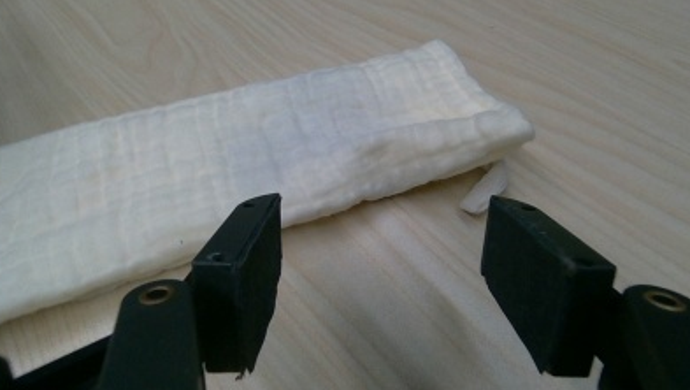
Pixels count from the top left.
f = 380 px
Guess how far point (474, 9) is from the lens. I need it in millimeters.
Around 211 mm
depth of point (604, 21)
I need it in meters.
Around 0.200 m
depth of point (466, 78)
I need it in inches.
Around 6.6 in
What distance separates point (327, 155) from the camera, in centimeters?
Around 14.9 cm
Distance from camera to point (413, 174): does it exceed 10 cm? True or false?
True
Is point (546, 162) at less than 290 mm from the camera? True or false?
True
